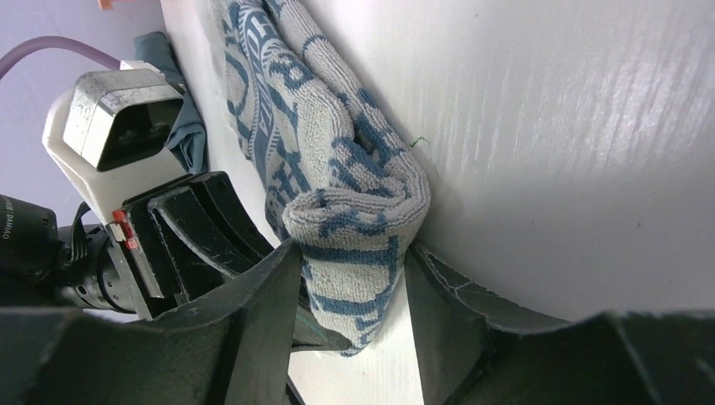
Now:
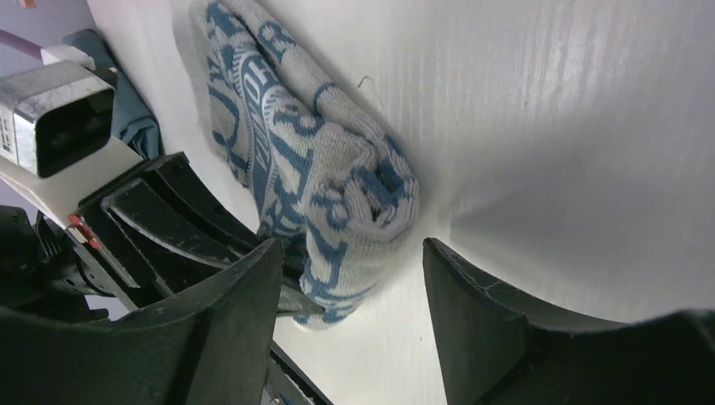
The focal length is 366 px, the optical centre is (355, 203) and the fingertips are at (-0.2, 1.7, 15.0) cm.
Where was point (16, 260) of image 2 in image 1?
[34, 265]
